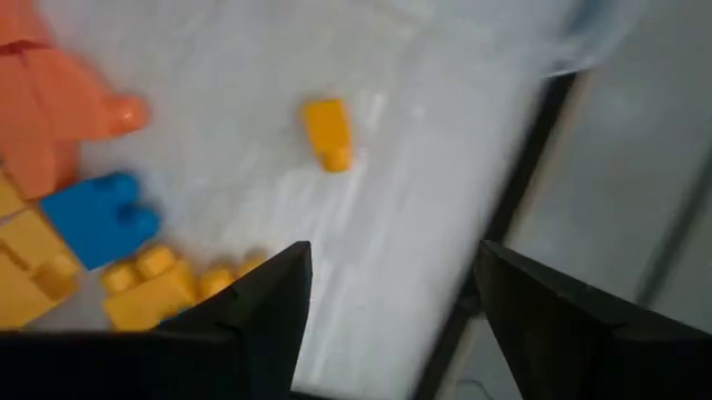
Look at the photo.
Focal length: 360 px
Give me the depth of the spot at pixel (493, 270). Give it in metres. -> 0.091 m or so.
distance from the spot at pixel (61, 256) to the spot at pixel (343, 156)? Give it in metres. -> Just about 0.236 m.
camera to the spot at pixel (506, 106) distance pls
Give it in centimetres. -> 32.9 cm or so.
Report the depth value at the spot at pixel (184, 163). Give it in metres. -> Maybe 0.303 m.
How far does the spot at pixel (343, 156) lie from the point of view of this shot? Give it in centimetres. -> 28.9 cm or so.
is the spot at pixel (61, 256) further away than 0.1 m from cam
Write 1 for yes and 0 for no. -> 1
